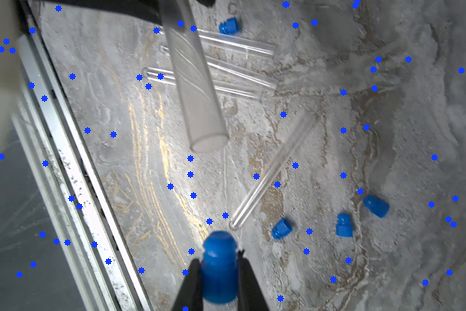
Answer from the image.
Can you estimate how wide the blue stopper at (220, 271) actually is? It measures about 0.014 m.
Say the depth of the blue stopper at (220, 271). Approximately 0.084 m.
